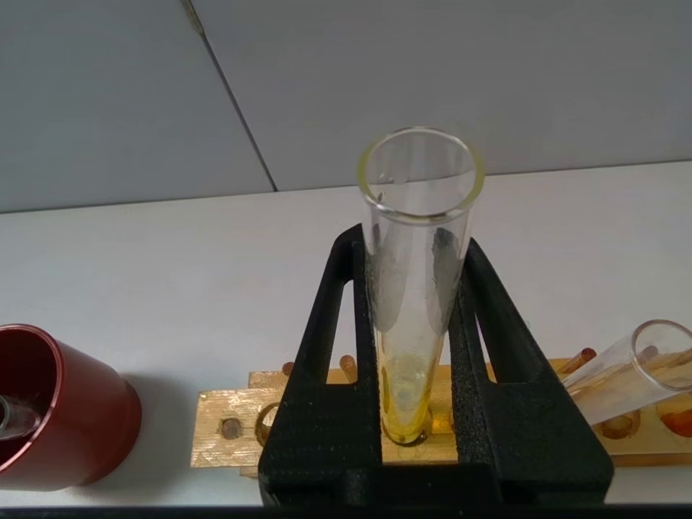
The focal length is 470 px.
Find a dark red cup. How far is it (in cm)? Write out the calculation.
Location: (81, 411)
Edge pixels: (25, 324), (25, 490)
Size in the image = 490 - 324 = 166 px
Actual size ≈ 8.6 cm
Depth = focal length · actual size / size in the image = 470 · 8.6 / 166 = 24.3 cm
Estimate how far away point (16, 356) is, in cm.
27.4
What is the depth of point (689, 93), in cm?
29.7
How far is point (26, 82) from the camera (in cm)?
29.2
